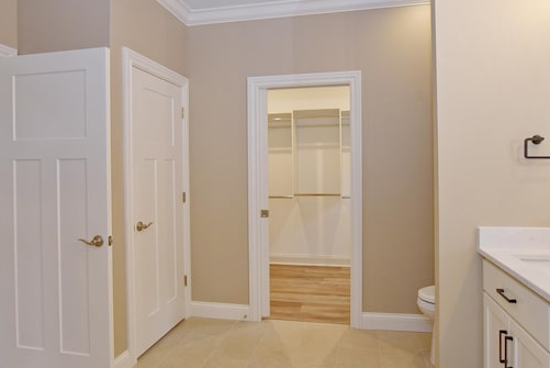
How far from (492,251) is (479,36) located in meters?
1.12

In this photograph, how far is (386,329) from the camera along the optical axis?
2735 millimetres

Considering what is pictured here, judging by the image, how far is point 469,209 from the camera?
1717mm

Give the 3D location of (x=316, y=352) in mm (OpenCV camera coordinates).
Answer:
(315, 1237, 2475)

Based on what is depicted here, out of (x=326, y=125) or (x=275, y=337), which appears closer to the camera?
(x=275, y=337)

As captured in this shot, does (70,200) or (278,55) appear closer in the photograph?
(70,200)

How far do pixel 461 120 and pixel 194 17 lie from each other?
242 centimetres

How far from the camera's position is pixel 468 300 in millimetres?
1740

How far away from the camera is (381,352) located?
244 cm

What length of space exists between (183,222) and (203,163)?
1.83 ft

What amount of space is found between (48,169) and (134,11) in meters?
1.20

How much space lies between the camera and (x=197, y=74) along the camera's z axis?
3.00 m

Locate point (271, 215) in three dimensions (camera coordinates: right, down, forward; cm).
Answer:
(-4, 45, 479)

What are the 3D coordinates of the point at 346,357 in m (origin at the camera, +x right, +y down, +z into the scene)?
(0.52, 1.24, 2.39)

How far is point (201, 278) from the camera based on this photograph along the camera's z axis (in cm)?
310

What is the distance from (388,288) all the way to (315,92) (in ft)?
8.94

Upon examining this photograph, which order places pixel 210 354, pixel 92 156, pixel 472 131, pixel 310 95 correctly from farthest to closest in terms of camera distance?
pixel 310 95 → pixel 210 354 → pixel 92 156 → pixel 472 131

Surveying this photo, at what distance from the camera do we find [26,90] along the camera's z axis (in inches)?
81.9

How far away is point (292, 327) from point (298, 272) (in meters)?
1.51

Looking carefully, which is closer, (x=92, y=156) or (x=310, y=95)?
(x=92, y=156)

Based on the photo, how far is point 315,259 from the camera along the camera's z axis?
4.62m

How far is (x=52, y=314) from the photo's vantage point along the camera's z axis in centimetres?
212

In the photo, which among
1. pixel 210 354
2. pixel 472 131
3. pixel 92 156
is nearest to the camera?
pixel 472 131
